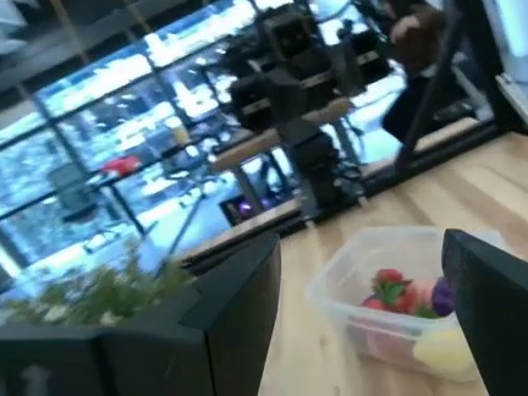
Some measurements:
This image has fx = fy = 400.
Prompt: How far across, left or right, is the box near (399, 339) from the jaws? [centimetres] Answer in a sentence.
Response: The lateral offset of the box near (399, 339) from the gripper fingertips is 5.3 centimetres to the right.

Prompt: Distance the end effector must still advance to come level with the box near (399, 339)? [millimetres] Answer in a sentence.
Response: The remaining forward travel before the fingers are even with the box near (399, 339) is 170 millimetres.

